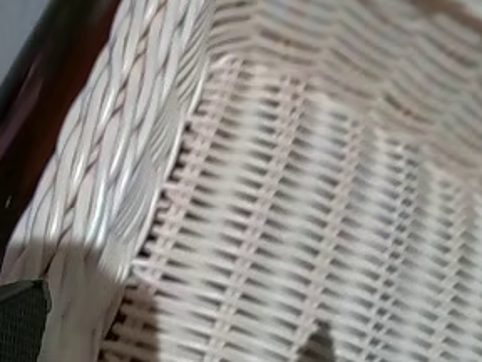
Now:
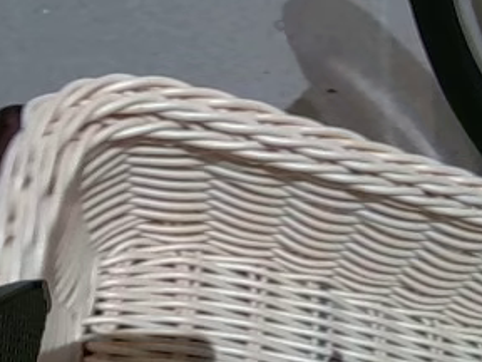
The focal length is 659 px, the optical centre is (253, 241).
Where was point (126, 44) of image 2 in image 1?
out of view
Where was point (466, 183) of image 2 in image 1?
out of view
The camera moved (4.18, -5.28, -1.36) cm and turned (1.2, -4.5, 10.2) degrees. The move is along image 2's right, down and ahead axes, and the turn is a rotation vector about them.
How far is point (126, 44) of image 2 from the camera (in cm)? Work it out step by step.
In image 1: out of view, so can't triangulate
Estimated depth ~ 64.3 cm
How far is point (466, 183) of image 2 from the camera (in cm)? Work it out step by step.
In image 1: out of view, so can't triangulate
Estimated depth ~ 20.8 cm
